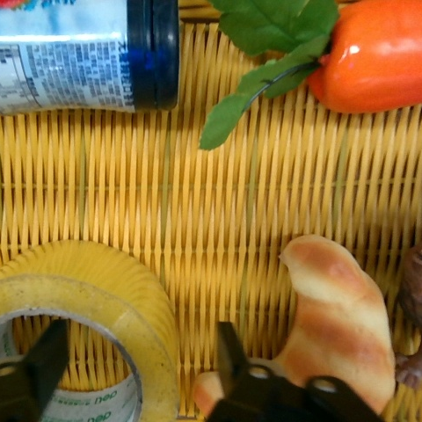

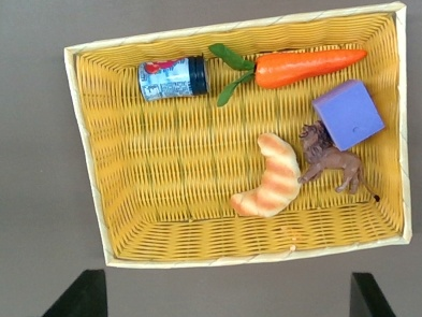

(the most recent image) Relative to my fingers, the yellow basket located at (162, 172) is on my left.
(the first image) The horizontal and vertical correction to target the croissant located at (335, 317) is 8.8 cm right and 1.3 cm up.
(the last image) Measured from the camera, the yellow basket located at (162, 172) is 56.0 cm away.
